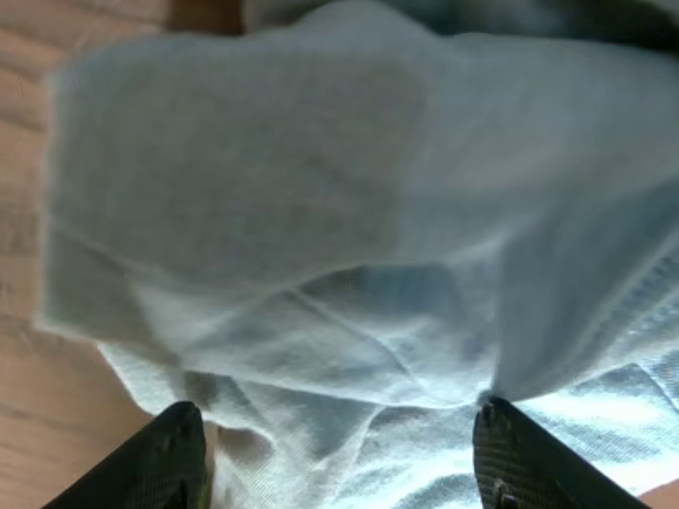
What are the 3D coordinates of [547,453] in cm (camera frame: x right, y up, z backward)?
(2.8, -2.6, -7.2)

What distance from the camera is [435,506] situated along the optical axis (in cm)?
14.0

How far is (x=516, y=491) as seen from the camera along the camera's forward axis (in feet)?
0.25

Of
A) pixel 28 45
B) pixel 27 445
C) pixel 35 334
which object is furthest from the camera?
pixel 27 445

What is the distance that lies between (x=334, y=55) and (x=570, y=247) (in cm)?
5.1

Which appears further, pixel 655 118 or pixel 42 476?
pixel 42 476

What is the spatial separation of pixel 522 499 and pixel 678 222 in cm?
5.2

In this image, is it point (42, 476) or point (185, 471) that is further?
point (42, 476)

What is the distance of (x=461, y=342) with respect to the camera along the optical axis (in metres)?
0.09

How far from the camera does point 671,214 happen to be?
0.288ft

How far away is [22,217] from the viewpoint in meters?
0.11

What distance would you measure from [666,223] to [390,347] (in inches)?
1.98

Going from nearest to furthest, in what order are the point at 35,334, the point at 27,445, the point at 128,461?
the point at 128,461 → the point at 35,334 → the point at 27,445

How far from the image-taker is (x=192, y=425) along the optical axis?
0.297 ft

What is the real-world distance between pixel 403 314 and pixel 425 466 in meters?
0.06

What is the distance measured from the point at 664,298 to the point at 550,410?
37 mm

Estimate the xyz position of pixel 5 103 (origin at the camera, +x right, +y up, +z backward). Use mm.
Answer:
(-61, 28, -97)

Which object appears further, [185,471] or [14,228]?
[14,228]

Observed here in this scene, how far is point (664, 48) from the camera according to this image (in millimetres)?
76

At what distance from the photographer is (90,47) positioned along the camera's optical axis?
0.297ft

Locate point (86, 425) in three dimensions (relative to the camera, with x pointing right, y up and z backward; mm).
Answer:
(-66, -45, -141)

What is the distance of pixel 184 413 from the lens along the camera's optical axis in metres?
0.09

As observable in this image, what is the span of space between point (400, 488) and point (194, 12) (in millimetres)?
117
